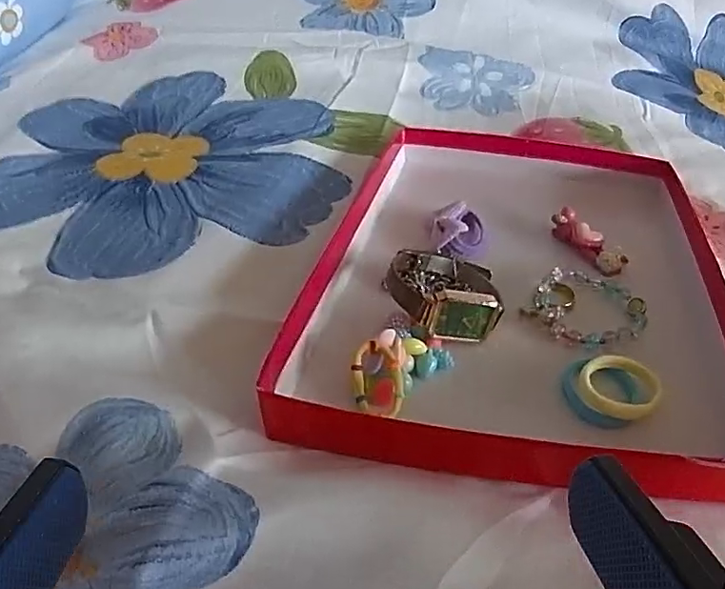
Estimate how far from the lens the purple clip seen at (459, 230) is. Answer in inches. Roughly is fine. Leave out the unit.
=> 13
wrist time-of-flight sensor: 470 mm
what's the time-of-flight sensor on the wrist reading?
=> 470 mm
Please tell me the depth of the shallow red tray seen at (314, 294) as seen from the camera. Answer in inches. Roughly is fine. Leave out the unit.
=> 11
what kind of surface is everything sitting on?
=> a white floral-print cloth
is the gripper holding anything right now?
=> no, nothing
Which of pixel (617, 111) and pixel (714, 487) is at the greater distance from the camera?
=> pixel (617, 111)
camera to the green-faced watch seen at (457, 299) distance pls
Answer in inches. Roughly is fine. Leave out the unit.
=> 11
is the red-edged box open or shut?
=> it's open, with the things inside in plain view.
